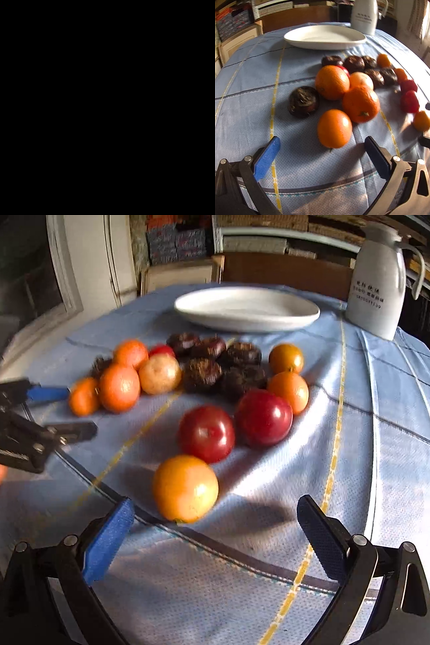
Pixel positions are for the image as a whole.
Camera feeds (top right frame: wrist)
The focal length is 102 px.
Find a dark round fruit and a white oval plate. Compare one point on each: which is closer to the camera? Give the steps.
Dark round fruit: at (303, 101), depth ≈ 11.6 cm
White oval plate: at (325, 37), depth ≈ 29.2 cm
Comparison: 11.6 < 29.2
Answer: dark round fruit
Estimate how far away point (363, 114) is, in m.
0.10
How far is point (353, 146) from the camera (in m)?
0.11
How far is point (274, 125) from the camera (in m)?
0.13
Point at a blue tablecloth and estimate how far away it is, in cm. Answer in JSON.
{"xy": [241, 102], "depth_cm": 14.7}
